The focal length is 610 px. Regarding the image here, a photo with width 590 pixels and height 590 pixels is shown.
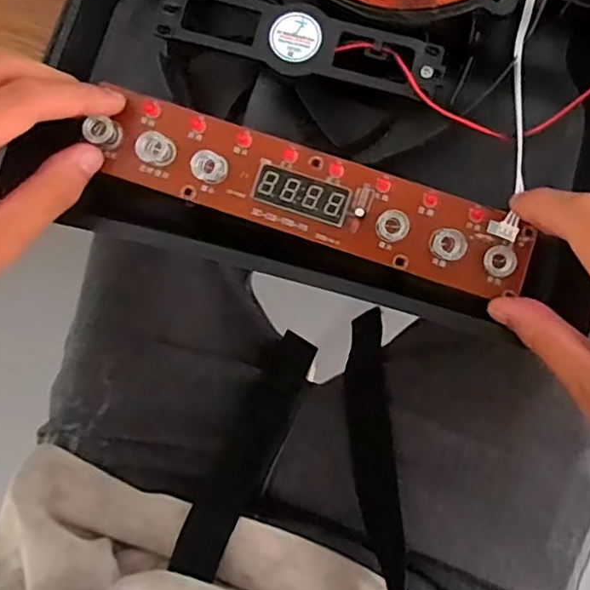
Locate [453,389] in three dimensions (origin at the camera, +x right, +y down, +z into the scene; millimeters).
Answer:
(132, 74, 511)

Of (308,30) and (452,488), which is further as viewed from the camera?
(452,488)

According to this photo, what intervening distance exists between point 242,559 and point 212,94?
0.296 metres

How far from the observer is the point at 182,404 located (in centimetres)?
49.5

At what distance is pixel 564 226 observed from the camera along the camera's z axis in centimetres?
21.3

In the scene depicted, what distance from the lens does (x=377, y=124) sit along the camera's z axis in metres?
0.297

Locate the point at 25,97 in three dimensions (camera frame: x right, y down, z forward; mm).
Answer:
(-103, -77, 240)

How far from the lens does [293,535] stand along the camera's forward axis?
45.0 centimetres

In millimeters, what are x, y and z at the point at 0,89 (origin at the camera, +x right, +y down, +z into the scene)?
(-112, -80, 238)

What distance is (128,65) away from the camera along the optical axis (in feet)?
1.043

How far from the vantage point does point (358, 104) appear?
0.297m

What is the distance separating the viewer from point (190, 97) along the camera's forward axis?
12.15 inches

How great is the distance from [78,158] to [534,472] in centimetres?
38.8

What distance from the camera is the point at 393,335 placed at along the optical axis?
1.826 feet

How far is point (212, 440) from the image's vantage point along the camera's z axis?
0.482 metres

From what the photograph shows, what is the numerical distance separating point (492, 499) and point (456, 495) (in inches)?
1.02

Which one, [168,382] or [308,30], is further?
[168,382]

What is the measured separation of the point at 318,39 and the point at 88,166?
12.0 centimetres

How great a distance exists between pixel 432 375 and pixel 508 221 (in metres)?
0.274
